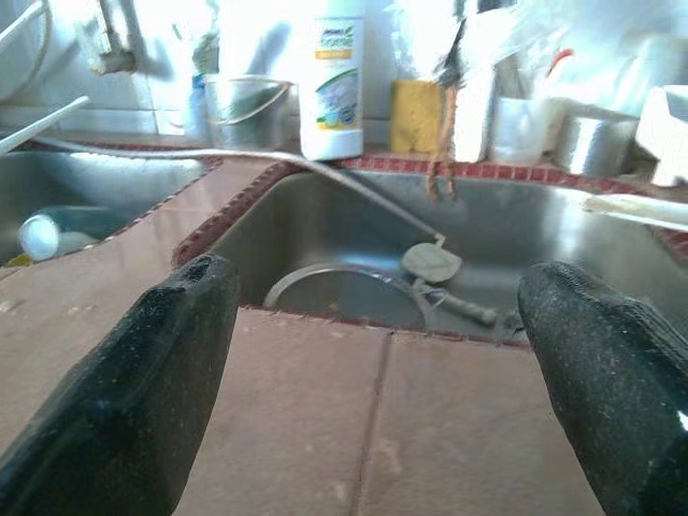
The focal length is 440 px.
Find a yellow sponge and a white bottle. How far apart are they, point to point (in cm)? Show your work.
Yellow sponge: pixel (416, 99), depth ~ 53.9 cm
White bottle: pixel (330, 97), depth ~ 50.4 cm
Difference in the image plane ~ 10.6 cm
Depth difference = 53.9 - 50.4 = 3.5 cm
Total distance = sqrt(difference in the image plane**2 + depth difference**2) = sqrt(10.6**2 + 3.5**2) = 11.2 cm
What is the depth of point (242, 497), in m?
0.167
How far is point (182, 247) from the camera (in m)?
0.348
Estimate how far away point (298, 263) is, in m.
0.560
